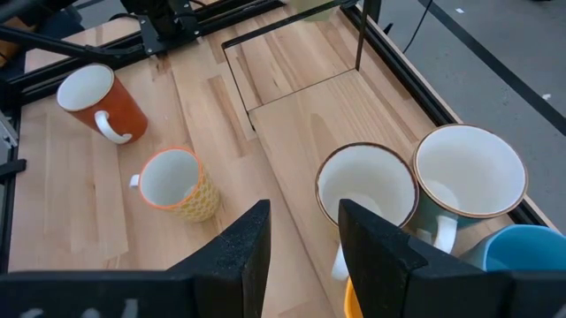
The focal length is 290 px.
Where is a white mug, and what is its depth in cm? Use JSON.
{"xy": [364, 175], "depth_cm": 27.8}
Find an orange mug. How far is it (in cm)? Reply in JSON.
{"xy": [95, 98], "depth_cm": 46.5}
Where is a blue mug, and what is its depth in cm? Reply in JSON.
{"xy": [523, 246], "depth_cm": 27.6}
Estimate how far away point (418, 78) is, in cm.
49.9
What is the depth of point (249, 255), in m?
0.065
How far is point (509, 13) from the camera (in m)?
1.700
